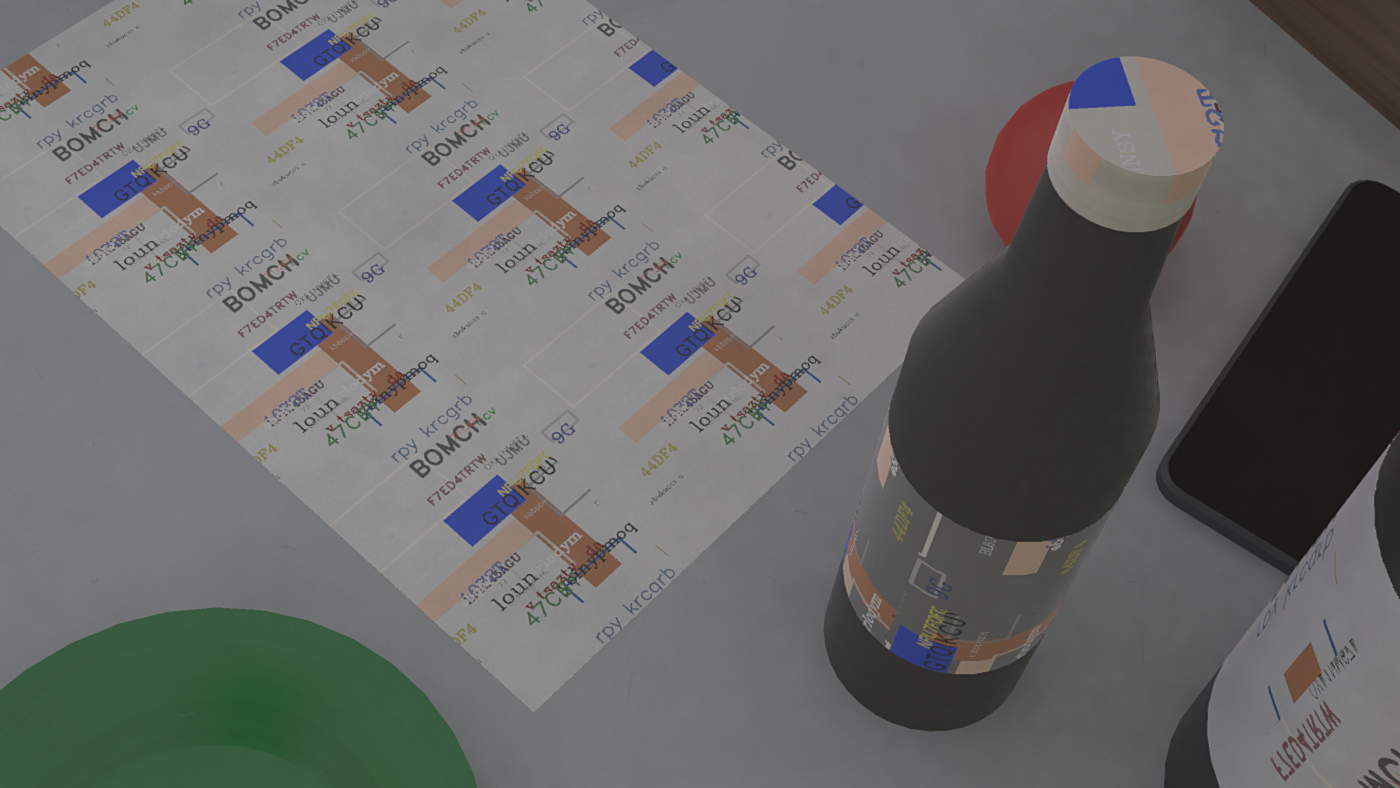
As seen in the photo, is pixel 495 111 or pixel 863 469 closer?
pixel 863 469

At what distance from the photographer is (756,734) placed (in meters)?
0.524

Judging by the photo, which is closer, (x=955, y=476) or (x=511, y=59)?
(x=955, y=476)

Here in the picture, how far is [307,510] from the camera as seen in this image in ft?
1.806

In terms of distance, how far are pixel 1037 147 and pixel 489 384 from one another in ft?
0.615

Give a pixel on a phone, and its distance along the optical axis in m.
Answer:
[1302,392], 0.593 m

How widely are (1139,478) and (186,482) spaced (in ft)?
0.963

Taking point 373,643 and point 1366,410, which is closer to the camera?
point 373,643

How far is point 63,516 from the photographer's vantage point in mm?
543

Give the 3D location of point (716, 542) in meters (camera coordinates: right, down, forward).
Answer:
(0.005, 0.045, 0.556)

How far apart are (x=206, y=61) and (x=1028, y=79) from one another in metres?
0.292

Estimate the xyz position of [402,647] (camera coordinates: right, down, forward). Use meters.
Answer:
(-0.085, 0.073, 0.529)

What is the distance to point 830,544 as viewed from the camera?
559 millimetres

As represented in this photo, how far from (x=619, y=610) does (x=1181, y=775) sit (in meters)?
0.165

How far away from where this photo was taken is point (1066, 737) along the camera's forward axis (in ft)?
1.741

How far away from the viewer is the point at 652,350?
0.591 meters

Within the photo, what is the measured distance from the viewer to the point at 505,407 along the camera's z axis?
57.5 centimetres

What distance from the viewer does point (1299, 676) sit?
1.420 ft
